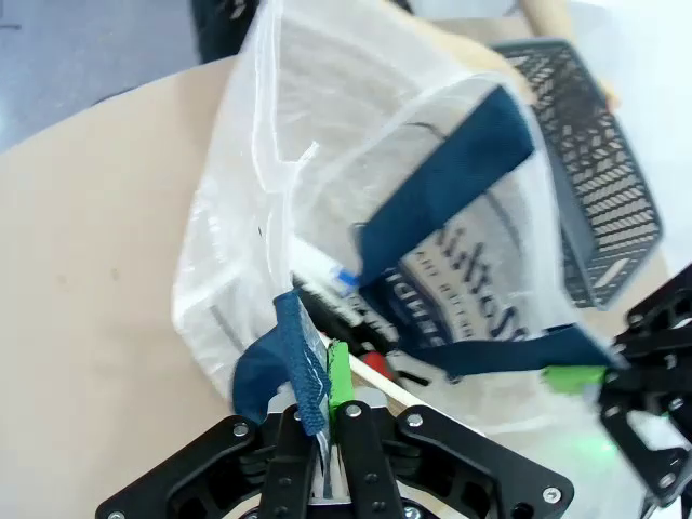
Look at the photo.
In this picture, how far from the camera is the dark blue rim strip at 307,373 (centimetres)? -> 10.8 cm
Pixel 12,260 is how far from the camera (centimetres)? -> 29.1 cm
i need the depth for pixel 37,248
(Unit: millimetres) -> 303 mm
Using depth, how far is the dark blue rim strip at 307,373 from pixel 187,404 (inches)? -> 10.7 in
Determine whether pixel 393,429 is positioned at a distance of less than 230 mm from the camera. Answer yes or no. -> yes
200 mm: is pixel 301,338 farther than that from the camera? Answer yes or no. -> no
